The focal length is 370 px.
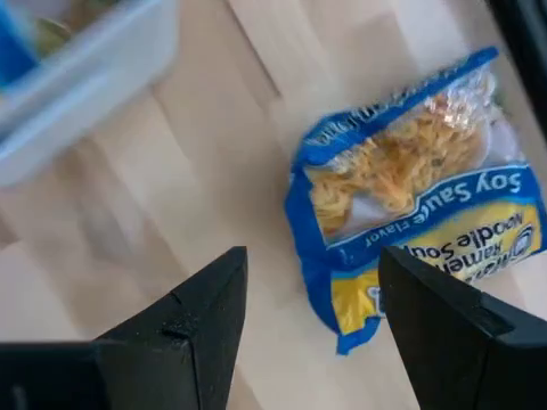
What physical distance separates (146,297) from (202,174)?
0.223ft

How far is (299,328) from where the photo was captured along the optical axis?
20.0 centimetres

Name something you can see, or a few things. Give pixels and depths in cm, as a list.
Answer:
- blue noodle packet (419, 228): 17.5 cm

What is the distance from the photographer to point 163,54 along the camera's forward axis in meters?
0.185

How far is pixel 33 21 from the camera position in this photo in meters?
0.148

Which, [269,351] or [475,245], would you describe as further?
[269,351]

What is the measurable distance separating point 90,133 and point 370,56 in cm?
14.9

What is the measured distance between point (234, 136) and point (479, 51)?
13.2cm

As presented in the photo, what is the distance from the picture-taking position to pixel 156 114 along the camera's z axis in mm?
186

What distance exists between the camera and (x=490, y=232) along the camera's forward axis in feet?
0.565

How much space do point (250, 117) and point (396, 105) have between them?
0.072 metres

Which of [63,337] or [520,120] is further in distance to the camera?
[520,120]

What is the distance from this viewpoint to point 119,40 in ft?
0.384

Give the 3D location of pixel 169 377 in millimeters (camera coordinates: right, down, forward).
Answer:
(-14, 23, 50)

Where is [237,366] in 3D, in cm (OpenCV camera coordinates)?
(-1.9, 8.5, 19.7)

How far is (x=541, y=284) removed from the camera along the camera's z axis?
21.7 cm

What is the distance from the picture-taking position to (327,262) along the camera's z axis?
178 mm
